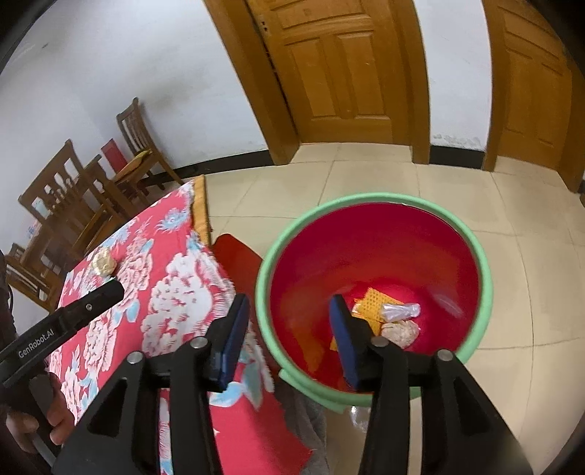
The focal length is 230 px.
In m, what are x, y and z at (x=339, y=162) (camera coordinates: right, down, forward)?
(0.293, -0.480, 1.274)

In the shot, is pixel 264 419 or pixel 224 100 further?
pixel 224 100

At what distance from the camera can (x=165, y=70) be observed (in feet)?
3.314

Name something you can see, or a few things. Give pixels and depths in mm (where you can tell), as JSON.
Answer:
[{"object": "crumpled wad", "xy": [400, 332], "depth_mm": 335}, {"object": "clear wrapper", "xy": [400, 310]}, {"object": "red stool", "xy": [237, 259], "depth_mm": 408}]

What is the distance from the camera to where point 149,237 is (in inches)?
14.03

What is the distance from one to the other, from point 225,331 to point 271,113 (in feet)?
4.538

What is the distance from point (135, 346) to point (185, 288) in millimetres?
108

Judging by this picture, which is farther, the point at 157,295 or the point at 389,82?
the point at 389,82

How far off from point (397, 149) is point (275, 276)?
4.336 feet

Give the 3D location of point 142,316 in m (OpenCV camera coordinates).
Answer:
(-0.195, 0.099, 0.238)

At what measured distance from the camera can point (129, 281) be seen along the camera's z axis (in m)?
0.296

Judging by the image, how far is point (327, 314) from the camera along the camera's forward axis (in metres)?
0.382

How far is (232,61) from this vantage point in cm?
90.9

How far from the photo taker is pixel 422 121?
87.2cm

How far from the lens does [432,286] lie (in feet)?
0.970

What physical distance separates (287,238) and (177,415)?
0.241m

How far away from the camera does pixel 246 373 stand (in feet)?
0.565

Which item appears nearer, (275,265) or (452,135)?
(275,265)
